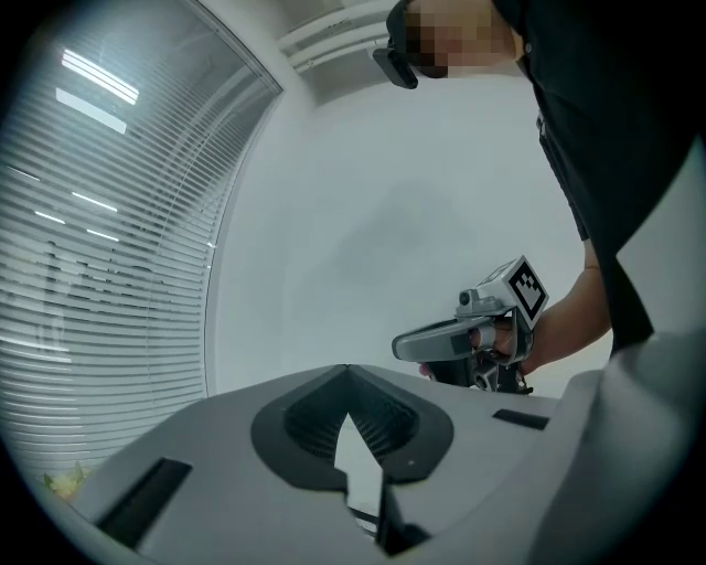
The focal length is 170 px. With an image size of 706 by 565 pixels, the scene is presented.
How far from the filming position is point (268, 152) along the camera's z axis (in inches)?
24.15

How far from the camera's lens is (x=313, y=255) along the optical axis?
615 mm

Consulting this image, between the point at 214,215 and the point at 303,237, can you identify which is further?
the point at 303,237

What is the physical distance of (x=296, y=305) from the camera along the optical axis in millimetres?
612

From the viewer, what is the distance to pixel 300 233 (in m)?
0.648

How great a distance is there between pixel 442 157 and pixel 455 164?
0.192 ft

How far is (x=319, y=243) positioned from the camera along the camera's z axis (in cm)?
61.5

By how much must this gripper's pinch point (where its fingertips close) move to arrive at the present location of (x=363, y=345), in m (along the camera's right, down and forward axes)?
(0.029, 0.155, 0.412)

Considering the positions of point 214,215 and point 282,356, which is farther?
point 282,356

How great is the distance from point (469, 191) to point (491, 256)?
9.18 inches

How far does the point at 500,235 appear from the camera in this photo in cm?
40.0

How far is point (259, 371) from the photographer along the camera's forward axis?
1.726 feet

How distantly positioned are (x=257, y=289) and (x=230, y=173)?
0.445m

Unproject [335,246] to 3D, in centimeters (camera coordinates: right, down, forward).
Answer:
(-5.9, -13.0, 59.5)

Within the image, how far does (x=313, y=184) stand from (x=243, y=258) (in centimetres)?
43.9

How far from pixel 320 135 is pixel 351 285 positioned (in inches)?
33.76

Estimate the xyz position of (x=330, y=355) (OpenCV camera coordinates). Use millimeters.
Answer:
(-74, 254, 543)

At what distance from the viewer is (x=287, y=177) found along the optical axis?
70.7 cm

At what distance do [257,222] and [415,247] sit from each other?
590mm

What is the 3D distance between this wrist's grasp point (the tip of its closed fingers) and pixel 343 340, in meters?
0.455

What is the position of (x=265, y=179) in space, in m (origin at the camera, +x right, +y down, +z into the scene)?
(-0.378, -0.451, 0.611)

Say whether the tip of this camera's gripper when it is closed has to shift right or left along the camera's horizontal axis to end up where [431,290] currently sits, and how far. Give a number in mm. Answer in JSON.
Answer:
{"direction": "right", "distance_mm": 232}

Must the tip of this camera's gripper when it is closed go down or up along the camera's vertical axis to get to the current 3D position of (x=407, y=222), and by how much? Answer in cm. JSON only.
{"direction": "up", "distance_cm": 25.5}

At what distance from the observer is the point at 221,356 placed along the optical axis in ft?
1.351
